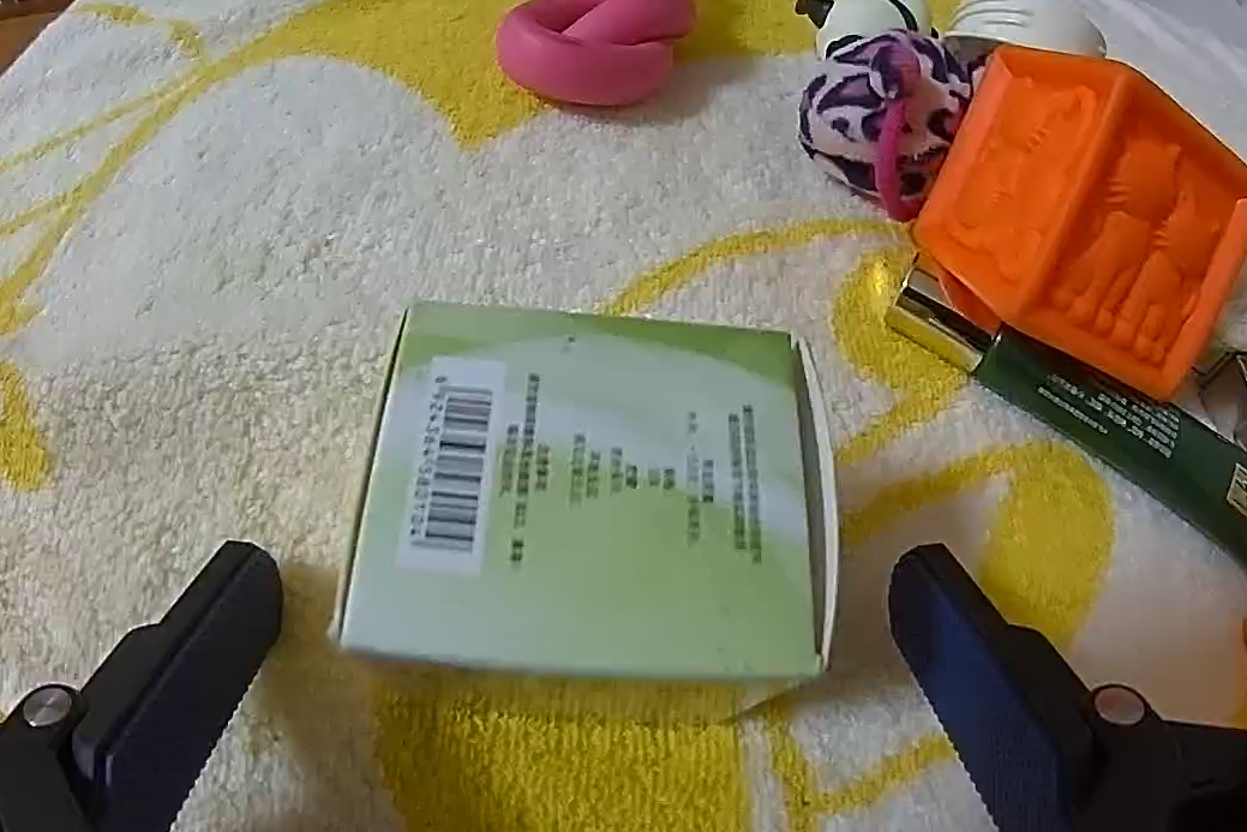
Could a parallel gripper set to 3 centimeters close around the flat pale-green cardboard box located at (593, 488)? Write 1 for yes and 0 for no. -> 0
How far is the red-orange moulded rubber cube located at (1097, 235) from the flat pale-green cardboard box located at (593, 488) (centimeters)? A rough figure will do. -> approximately 10 centimeters
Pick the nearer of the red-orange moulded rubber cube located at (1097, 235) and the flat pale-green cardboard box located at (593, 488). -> the flat pale-green cardboard box
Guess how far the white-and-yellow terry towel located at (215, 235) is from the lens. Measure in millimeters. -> approximately 154 millimeters
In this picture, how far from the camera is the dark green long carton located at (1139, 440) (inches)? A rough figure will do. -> approximately 5 inches
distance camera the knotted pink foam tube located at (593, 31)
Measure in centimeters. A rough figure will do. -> approximately 18 centimeters
